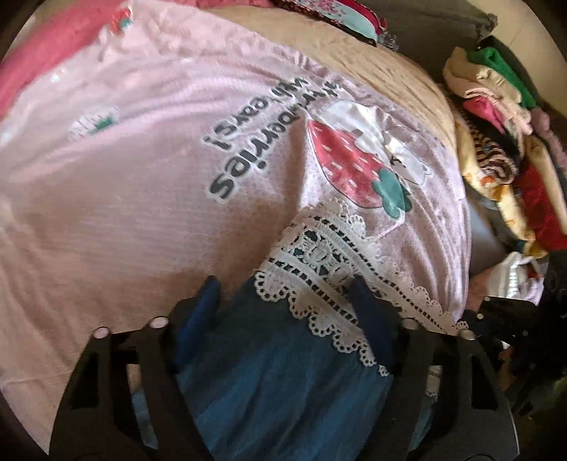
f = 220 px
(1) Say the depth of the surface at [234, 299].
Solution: 0.106m.
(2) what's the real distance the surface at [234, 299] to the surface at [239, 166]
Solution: 0.093m.
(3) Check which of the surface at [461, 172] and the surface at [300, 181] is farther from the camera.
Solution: The surface at [461, 172].
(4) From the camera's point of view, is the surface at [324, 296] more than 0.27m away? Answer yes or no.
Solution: No.
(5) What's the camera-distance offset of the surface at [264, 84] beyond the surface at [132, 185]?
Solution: 0.077m.
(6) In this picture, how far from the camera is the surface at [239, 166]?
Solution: 0.152m.
